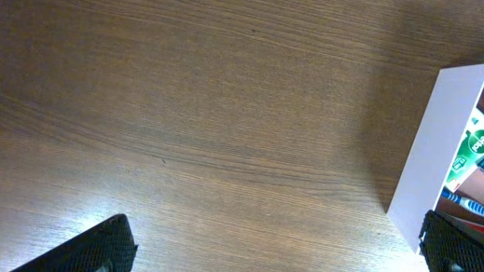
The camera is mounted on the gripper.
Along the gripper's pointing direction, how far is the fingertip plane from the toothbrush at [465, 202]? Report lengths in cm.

21.0 cm forward.

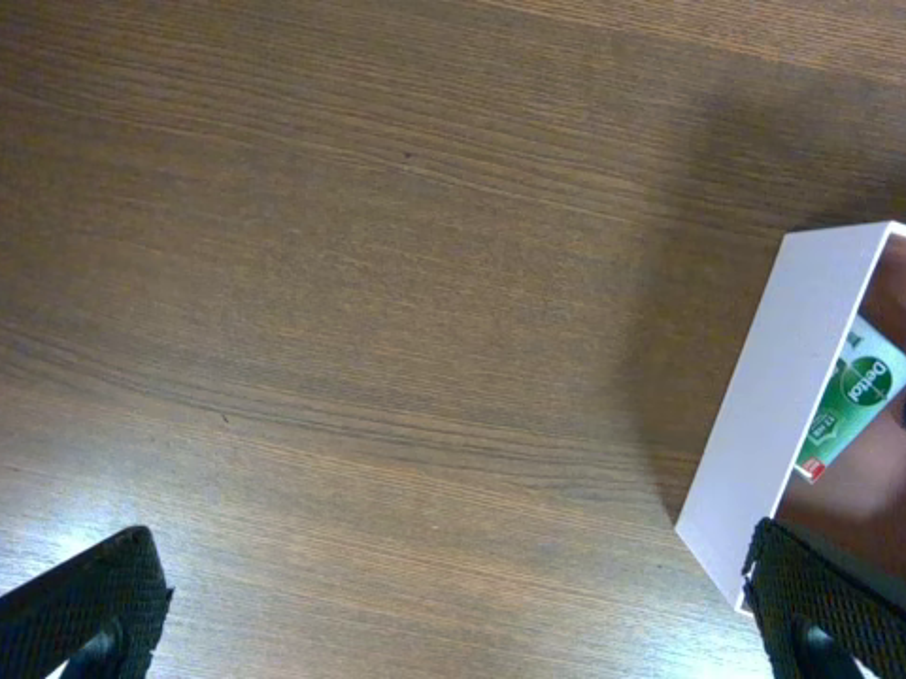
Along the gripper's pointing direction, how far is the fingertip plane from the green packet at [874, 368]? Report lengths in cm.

22.1 cm forward.

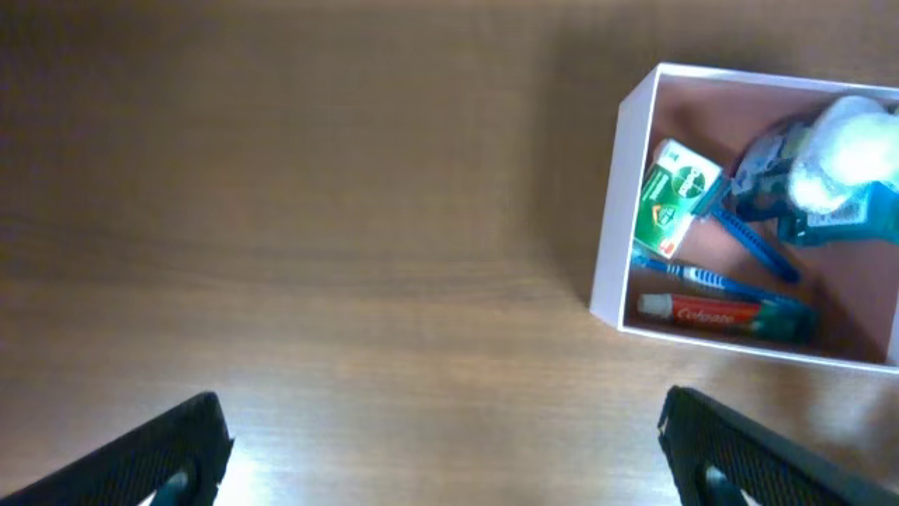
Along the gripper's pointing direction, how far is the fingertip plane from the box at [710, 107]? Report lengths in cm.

34.1 cm forward.

